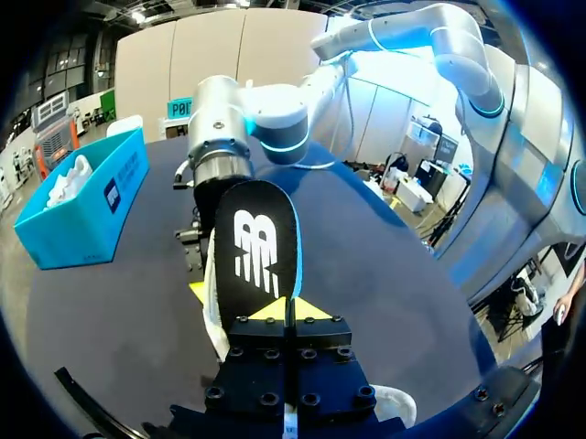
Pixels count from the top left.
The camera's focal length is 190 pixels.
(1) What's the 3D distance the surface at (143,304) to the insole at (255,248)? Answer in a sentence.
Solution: It comes to 22.6 cm.
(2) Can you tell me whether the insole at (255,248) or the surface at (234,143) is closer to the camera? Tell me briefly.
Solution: The insole at (255,248), by the look of it.
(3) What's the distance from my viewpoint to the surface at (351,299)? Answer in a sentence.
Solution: The camera is 26.4 cm from the surface at (351,299).
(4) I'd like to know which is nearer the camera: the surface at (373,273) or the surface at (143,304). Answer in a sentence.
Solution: That would be the surface at (143,304).
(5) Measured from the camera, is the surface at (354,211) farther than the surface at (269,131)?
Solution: yes
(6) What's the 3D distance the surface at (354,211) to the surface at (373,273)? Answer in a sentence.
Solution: It's about 17.1 cm.
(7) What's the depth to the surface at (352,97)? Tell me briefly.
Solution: Somewhere near 182.8 cm.
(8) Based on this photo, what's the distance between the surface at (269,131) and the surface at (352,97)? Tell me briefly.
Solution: About 215.9 cm, straight-line.
